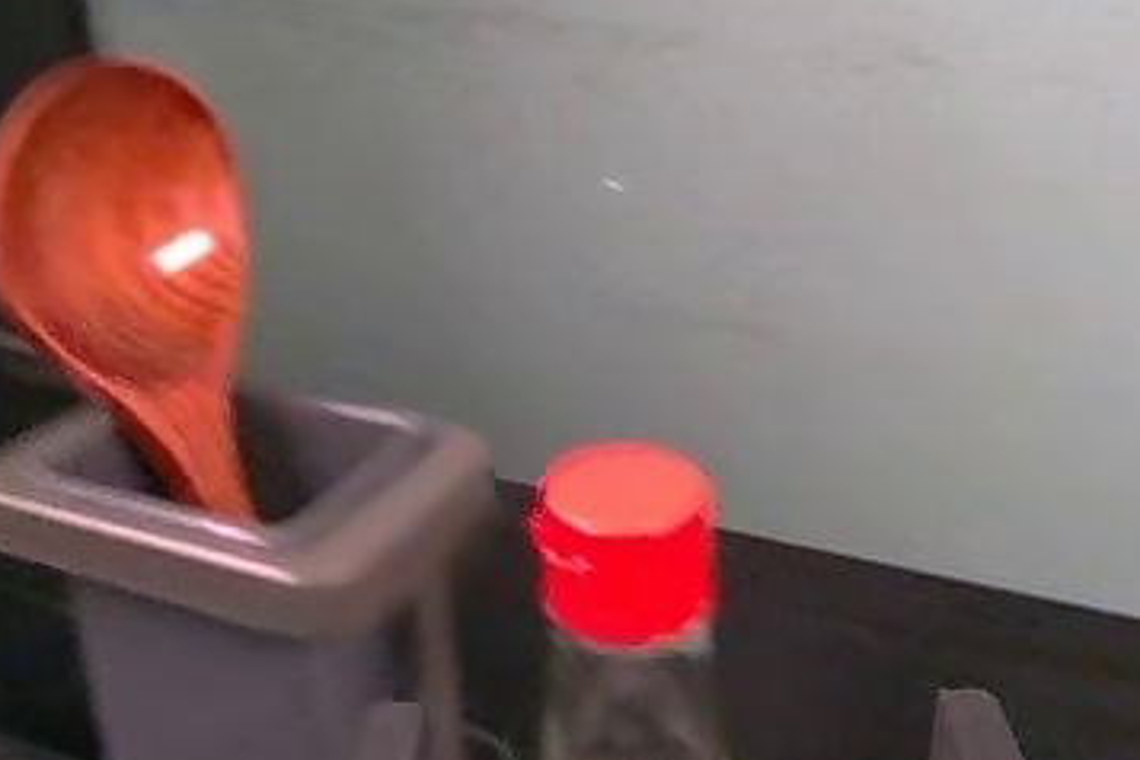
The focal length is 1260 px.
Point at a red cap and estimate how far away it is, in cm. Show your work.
Pixel: (630, 512)
Endpoints: (622, 442), (622, 643)
Size in pixels = 643 - 442 = 201 px
True size ~ 3.5 cm
Distance = focal length * true size / size in pixels = 1260 * 3.5 / 201 = 21.9 cm
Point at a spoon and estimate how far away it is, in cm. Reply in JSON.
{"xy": [110, 247], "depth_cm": 25.7}
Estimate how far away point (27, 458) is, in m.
0.24
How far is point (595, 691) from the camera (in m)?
0.22
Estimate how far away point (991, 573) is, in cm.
81.3
